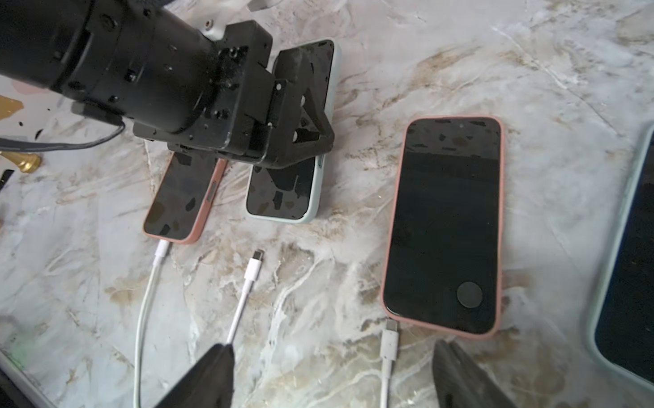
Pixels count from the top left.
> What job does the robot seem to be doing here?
It seems to be handling phones and charging cables, perhaps to plug the phones in.
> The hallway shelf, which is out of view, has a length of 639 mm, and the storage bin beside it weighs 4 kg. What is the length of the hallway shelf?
The hallway shelf is 639 mm long.
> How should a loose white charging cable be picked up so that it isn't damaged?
Grip it gently by the firm plug end rather than pulling on the thin cord.
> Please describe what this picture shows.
A black robot gripper is over a marbled surface with several phones in pink and pale cases and some white charging cables.
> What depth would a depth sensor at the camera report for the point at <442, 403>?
9.5 centimetres
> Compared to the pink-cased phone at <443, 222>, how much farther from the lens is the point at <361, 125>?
6.6 centimetres
